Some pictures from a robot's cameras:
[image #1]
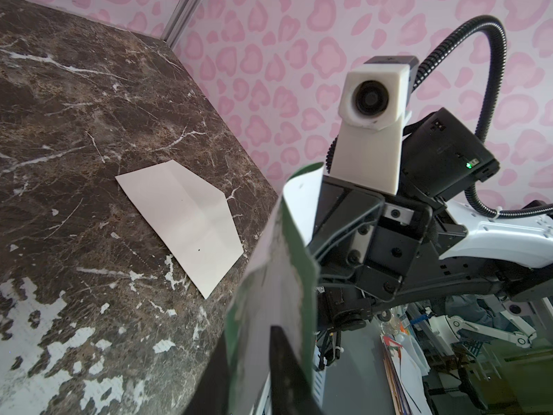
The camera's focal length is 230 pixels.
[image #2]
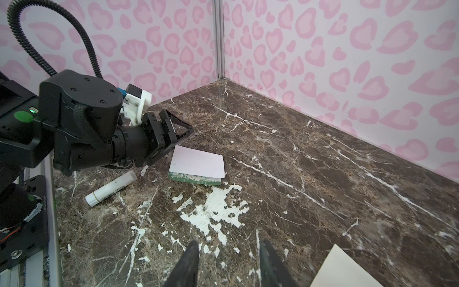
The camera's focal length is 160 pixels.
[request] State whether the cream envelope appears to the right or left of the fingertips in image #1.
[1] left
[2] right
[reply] 1
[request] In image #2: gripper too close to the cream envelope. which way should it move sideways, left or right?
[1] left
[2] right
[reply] 1
